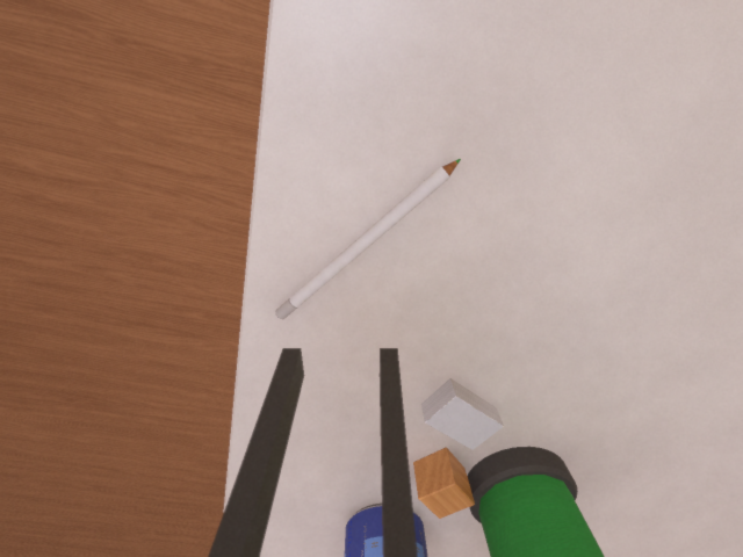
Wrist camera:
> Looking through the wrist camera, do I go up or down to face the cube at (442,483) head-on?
Down
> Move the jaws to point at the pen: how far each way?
0.007 metres right, 0.001 metres up
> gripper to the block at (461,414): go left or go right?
Right
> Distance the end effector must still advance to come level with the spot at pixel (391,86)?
Approx. 0.111 metres
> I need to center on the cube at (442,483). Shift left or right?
Right
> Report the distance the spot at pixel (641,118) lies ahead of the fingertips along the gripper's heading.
Approx. 0.114 metres
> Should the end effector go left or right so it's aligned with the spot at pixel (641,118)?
Right
